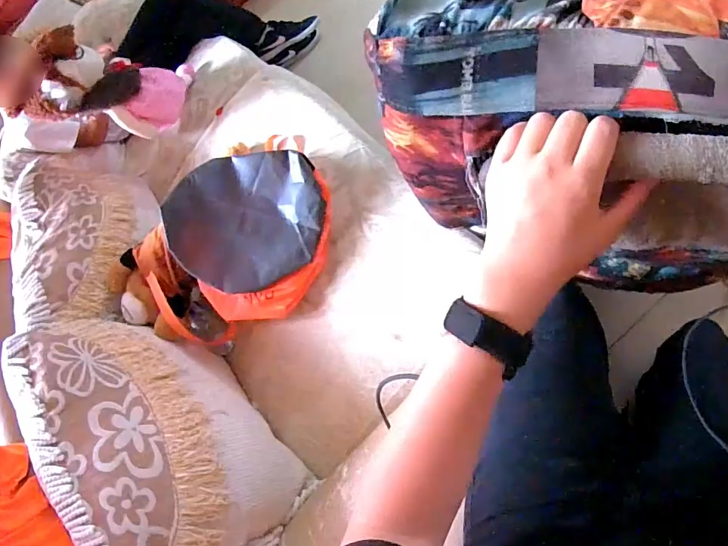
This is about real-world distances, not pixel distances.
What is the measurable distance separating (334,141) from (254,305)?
386 millimetres

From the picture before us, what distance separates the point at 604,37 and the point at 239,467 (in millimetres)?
749

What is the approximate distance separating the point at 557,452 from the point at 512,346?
242 mm

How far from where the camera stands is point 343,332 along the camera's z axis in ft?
2.808

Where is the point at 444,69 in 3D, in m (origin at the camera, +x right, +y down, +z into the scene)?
(0.046, -0.140, 0.292)

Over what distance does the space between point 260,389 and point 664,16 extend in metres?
0.919

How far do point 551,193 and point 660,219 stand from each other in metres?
0.128

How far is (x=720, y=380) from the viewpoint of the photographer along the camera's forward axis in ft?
1.519

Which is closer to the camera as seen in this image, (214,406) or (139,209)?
(214,406)

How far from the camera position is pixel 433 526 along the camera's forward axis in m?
0.290

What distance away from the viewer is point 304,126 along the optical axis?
104.6 cm

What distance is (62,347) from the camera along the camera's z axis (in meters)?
0.756

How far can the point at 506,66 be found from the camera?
10.99 inches

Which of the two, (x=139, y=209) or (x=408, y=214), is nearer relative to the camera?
(x=408, y=214)

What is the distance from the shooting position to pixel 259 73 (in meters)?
1.234

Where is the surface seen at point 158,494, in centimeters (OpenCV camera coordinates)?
(-33.0, 30.9, 60.3)

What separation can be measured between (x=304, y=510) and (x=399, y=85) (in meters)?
0.697

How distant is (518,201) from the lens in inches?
10.95

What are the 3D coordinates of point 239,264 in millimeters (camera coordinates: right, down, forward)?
(-234, -22, 853)

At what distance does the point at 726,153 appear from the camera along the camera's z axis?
224mm
